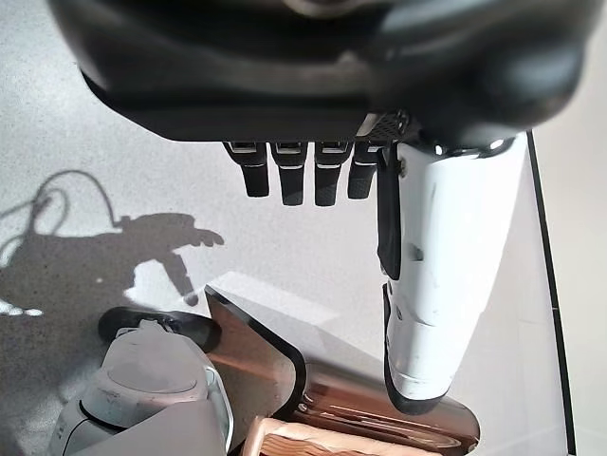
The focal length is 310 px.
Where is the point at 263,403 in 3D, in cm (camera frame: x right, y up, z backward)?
(-9.1, -34.1, -57.7)

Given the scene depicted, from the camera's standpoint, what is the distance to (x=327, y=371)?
0.806ft

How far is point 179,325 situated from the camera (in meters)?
0.50

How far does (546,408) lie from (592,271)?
2.099 feet

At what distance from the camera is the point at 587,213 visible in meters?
1.44

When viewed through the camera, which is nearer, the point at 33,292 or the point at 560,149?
the point at 33,292

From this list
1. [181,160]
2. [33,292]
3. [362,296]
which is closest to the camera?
[33,292]

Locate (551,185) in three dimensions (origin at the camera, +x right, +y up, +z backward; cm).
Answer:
(127.3, 19.4, -161.8)

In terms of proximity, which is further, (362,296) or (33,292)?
(362,296)

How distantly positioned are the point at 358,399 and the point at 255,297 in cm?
38.3

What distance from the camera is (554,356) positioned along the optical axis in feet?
4.71

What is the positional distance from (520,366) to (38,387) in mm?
1520

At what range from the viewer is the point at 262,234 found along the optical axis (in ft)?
2.09

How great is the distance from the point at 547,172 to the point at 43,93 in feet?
6.78

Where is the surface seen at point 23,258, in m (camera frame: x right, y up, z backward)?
(-0.389, -0.049, -0.411)

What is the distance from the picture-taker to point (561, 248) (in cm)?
151.5

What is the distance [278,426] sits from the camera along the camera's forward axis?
0.22m

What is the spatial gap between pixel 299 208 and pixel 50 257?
0.44 m

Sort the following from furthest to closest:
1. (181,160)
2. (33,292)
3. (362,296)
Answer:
(362,296)
(181,160)
(33,292)

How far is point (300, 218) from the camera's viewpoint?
2.302ft

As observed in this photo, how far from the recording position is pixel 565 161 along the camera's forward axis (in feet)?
5.18

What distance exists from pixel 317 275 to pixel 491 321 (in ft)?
2.87
